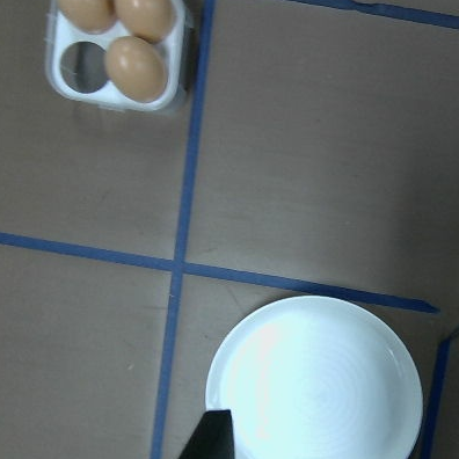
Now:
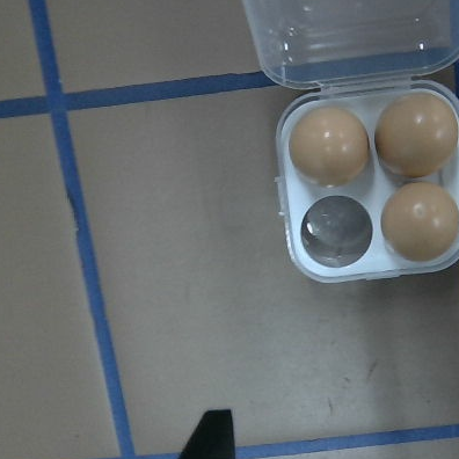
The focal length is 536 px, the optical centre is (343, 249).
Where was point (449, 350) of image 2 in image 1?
[164, 196]
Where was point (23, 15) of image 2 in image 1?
out of view
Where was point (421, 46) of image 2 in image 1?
out of view
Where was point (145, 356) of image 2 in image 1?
out of view
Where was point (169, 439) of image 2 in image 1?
out of view
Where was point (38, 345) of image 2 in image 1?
out of view
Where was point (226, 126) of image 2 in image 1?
out of view
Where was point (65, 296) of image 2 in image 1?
out of view
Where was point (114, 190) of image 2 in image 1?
out of view
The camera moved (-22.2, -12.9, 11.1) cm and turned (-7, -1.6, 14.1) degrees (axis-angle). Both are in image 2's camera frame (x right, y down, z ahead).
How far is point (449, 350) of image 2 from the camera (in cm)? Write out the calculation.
Same point in image 1: (164, 196)
Lens distortion: small
With the camera's turn undone = (164, 196) rotated by (7, 1.6, -14.1) degrees = (162, 174)
Disparity in x = 162 - 449 = -287 px
Pixels from centre = 162 - 343 = -181 px
Depth = (focal length · move right - pixels from centre · move ahead) / disparity = (536 · (-22.2) - (-181) · 11.1) / (-287) = (-11899.2 - (-2009.1)) / (-287) = -9890.1 / (-287) = 34.5 cm
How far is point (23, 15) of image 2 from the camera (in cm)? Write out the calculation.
Same point in image 1: out of view, so can't triangulate
Estimated depth ≈ 30.5 cm
